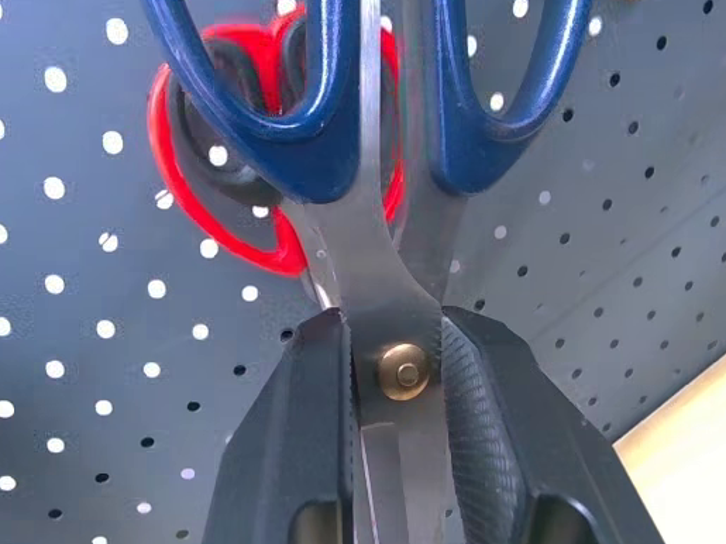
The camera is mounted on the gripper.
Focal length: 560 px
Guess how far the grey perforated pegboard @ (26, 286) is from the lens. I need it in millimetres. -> Roughly 164 mm
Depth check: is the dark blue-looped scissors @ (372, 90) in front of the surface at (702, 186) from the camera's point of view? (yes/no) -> Yes
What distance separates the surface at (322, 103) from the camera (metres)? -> Roughly 0.075 m
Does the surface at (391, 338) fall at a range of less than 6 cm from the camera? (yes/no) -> No
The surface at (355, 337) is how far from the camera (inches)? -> Roughly 3.7 in
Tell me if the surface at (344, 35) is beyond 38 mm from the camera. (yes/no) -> Yes
